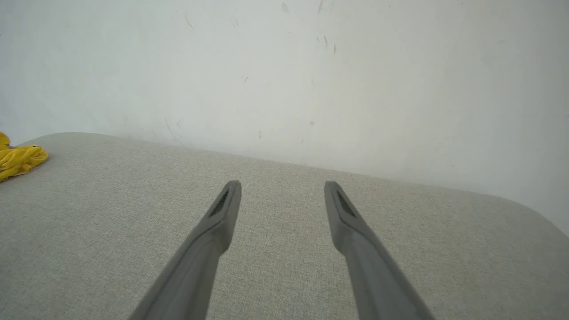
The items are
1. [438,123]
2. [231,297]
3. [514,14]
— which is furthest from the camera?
[438,123]

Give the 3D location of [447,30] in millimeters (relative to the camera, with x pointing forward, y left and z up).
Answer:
(343, -267, 208)

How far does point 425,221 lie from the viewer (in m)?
0.299

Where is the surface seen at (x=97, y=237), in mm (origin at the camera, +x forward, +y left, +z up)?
(243, 209, -88)

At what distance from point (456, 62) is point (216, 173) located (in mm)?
448

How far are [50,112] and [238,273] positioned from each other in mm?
901

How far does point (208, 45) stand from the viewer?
45.6 centimetres

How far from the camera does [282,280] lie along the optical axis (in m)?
0.214

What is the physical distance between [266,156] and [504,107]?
487 mm

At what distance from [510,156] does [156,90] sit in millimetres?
801

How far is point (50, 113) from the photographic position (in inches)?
27.43

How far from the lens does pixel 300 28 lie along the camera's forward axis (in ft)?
1.304

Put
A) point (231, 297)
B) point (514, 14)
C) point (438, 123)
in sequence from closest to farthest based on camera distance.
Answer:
point (231, 297)
point (514, 14)
point (438, 123)

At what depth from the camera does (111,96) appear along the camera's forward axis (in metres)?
0.595

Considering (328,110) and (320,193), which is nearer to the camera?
(320,193)

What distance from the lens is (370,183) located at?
1.221 ft

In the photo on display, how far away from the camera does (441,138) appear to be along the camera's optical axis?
438mm

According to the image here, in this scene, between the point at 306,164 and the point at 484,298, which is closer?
the point at 484,298

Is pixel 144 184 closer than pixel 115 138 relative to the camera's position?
Yes

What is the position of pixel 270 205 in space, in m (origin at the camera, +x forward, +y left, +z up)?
(0.304, 0.016, -0.064)

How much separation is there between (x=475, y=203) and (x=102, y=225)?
0.536 metres

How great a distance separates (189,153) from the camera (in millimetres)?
439

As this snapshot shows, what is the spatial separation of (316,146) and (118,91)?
542 millimetres
